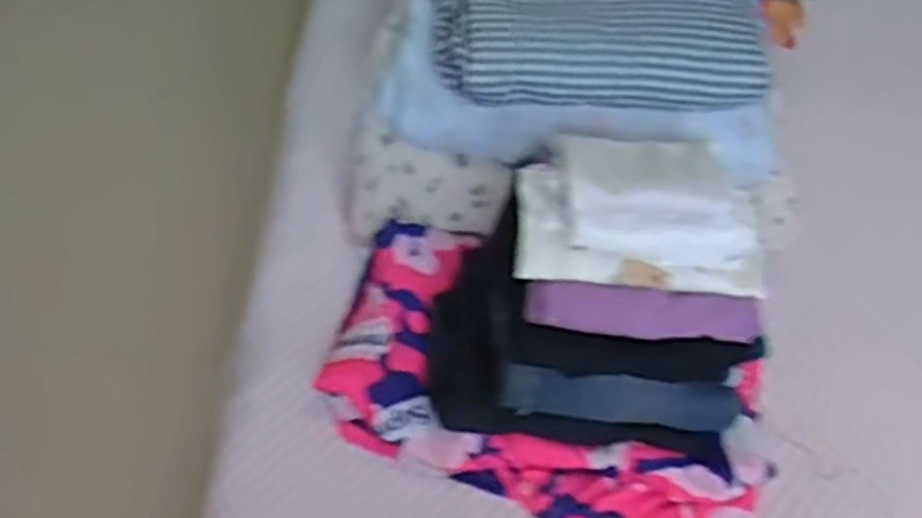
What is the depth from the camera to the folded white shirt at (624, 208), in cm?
96.5
